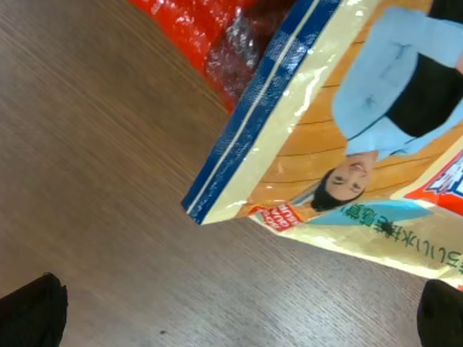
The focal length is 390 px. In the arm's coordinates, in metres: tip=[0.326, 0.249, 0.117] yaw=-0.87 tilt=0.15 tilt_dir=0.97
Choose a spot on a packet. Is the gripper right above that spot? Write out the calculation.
Packet: at (370, 158)
Where the gripper would land: (245, 212)
Error right in the image ≈ 0.041 m
Error up in the image ≈ 0.023 m
Image right, in the arm's axes = (cos(yaw), sin(yaw)) = (cos(-0.87), sin(-0.87)) = (0.645, -0.764)
Image up, in the arm's axes = (-sin(yaw), cos(yaw)) = (0.764, 0.645)
Move = error right × image right + error up × image up = 0.041 × (0.645, -0.764) + 0.023 × (0.764, 0.645) = (0.044, -0.016) m
Goal = tip + move = (0.326, 0.249) + (0.044, -0.016) = (0.370, 0.233) m
Length of the move = √(0.044² + (-0.016)²) = 0.047 m
Lined up (within 0.02 m)? 0.047 ≥ 0.02, so no
